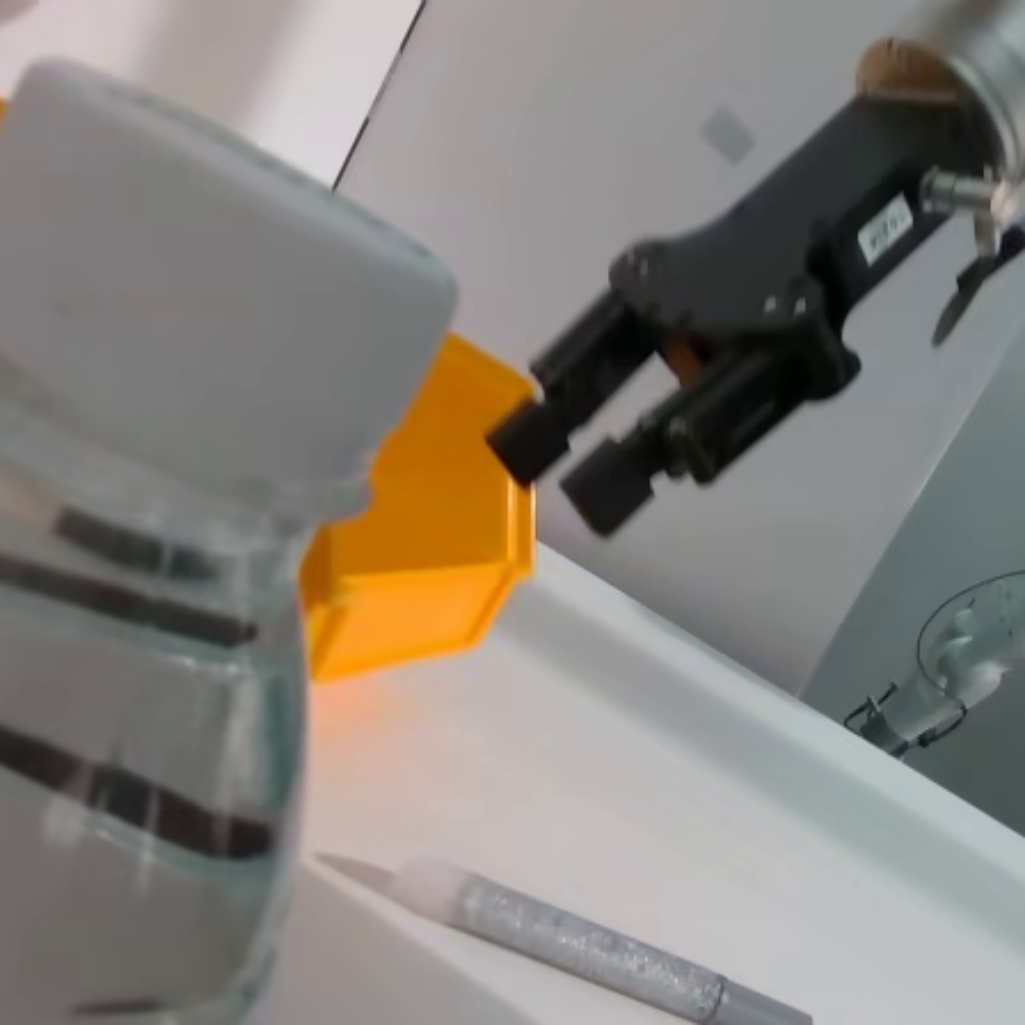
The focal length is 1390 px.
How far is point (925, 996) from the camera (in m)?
0.507
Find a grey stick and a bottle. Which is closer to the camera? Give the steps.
Grey stick: pixel (586, 948), depth ≈ 39.3 cm
Bottle: pixel (126, 689), depth ≈ 9.6 cm
Compare the depths: 9.6 < 39.3
Closer: bottle
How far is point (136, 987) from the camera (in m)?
0.100
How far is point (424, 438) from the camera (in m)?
0.518
